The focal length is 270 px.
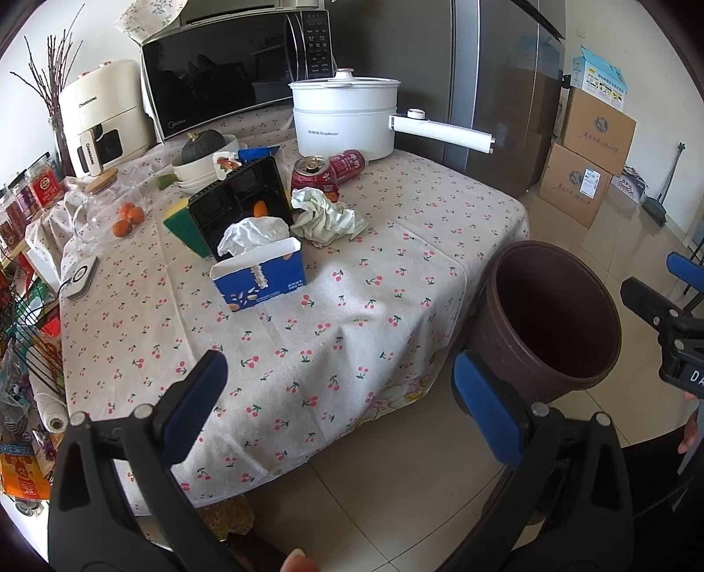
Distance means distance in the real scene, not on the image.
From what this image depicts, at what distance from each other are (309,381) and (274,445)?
7.4 cm

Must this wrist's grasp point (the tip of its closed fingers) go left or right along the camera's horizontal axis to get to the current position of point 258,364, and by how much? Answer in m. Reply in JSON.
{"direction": "left", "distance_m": 0.076}

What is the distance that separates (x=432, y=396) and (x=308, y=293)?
37.6 cm

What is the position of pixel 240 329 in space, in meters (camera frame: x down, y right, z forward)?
(0.055, -0.104, 0.265)

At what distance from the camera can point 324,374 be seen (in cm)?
23.5

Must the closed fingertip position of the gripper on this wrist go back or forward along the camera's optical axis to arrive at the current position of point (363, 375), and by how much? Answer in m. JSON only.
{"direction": "forward", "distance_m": 0.118}

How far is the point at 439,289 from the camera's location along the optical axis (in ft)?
0.890

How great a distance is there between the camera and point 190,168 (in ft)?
1.417

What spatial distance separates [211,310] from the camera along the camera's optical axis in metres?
0.283

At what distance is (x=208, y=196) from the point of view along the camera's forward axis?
255mm

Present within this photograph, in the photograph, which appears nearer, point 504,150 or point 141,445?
point 141,445

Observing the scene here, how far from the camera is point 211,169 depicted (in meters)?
0.446

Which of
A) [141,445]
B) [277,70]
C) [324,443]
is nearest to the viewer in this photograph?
[141,445]

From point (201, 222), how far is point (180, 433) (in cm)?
24.6

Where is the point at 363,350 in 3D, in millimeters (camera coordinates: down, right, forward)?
(69, 22, 246)

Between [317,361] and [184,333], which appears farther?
[184,333]

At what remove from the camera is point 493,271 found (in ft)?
1.076

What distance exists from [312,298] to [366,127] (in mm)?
357

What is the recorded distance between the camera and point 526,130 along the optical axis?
2.229 ft

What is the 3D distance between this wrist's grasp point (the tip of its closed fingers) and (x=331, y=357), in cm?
11.4

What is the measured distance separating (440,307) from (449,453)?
0.352 metres

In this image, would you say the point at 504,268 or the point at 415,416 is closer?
the point at 504,268

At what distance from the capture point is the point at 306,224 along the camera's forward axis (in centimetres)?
32.4

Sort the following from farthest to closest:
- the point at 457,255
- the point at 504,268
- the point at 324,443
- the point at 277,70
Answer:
the point at 277,70
the point at 504,268
the point at 457,255
the point at 324,443

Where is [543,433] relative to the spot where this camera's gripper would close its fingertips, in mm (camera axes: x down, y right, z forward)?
(10, 58, -80)

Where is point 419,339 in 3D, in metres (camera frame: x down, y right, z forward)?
(0.069, 0.087, 0.284)

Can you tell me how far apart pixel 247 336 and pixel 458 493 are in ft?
1.561
